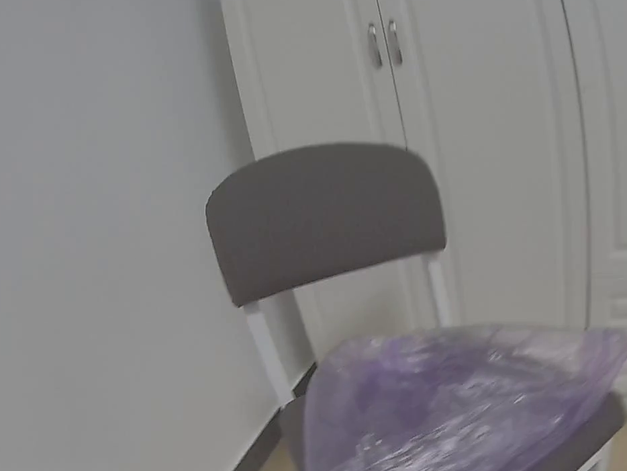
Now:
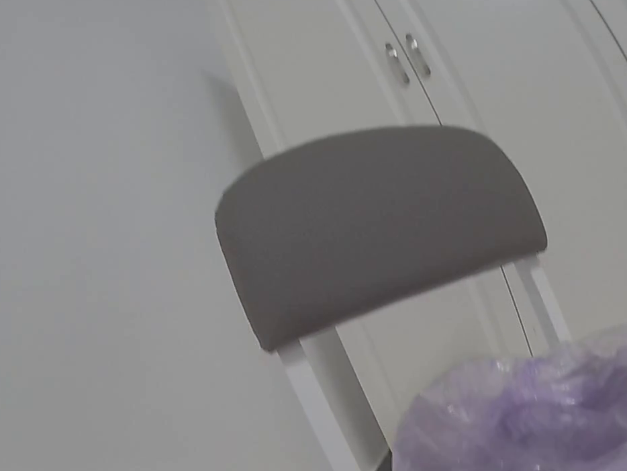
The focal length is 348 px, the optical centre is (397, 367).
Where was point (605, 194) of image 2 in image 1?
[521, 201]
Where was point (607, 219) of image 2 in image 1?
[518, 221]
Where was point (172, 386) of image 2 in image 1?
[148, 300]
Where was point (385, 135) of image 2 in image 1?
[339, 153]
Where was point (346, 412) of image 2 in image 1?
[285, 325]
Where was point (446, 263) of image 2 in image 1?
[363, 258]
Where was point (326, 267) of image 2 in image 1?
[281, 257]
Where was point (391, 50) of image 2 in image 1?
[372, 29]
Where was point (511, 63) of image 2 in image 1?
[475, 69]
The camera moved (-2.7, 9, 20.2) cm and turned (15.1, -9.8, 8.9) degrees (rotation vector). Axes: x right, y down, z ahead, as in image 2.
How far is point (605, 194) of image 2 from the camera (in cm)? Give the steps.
Match in image 1: (521, 201)
Lens distortion: too large to triangulate
Depth by eye ≈ 55.5 cm
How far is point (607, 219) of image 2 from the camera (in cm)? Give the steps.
Match in image 1: (518, 221)
Lens distortion: too large to triangulate
Depth by eye ≈ 56.9 cm
